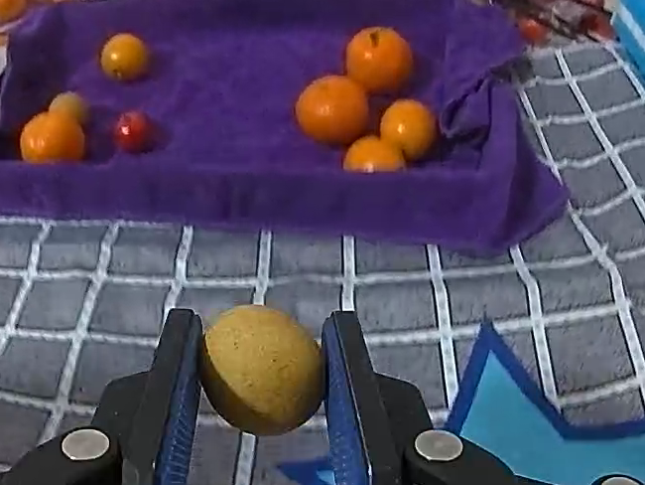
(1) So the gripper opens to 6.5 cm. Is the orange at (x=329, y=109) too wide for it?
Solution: No.
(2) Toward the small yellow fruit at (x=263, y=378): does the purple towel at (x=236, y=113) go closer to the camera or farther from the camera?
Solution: closer
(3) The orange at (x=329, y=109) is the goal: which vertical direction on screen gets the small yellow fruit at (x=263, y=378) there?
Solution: up
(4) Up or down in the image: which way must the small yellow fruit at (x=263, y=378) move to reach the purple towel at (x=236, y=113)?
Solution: up
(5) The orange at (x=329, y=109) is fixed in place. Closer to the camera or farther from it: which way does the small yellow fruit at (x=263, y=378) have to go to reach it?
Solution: farther
